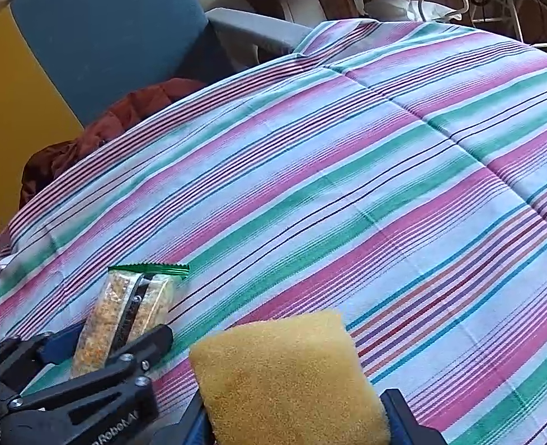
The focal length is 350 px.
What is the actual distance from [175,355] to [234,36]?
2.075ft

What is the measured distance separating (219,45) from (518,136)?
28.48 inches

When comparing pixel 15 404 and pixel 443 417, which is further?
pixel 443 417

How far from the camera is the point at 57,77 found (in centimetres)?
63.5

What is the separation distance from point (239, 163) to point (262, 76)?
6.29 inches

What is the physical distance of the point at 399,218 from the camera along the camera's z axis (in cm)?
20.0

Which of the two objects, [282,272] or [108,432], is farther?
[282,272]

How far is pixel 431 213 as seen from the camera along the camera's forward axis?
19.8 centimetres

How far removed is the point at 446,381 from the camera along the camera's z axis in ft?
0.442

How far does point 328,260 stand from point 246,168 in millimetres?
113

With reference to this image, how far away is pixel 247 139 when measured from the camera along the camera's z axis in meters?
0.301

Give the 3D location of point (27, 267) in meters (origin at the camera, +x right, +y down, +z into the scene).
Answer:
(-0.256, 0.029, 0.290)

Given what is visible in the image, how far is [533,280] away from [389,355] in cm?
9.5

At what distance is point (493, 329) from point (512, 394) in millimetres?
36

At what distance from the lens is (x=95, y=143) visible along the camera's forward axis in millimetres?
433

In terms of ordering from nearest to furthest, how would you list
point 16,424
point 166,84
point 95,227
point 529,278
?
point 16,424 < point 529,278 < point 95,227 < point 166,84

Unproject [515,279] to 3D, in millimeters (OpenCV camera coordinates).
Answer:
(132, 24, 152)

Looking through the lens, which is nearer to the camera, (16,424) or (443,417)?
(16,424)

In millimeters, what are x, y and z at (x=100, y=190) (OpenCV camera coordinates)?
(-176, -41, 323)

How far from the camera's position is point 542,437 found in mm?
98

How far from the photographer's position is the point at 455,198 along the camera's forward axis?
0.200 meters

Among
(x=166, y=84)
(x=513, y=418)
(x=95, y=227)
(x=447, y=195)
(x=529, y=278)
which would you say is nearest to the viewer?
(x=513, y=418)

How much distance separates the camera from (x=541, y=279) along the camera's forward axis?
5.81 inches
